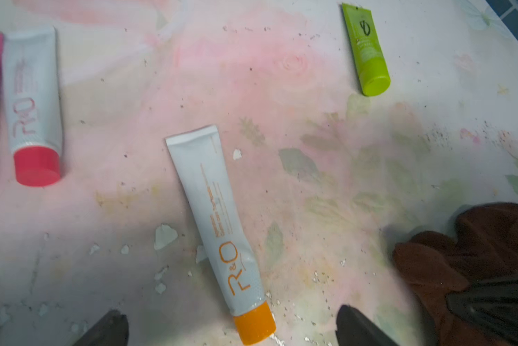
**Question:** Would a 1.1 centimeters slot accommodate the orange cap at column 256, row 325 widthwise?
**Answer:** no

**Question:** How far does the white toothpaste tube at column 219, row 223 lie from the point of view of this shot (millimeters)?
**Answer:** about 205 millimeters

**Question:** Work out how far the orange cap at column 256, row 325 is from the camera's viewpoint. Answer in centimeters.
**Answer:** about 16.9 centimeters

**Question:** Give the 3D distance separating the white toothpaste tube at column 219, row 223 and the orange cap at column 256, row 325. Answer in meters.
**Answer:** about 0.077 meters

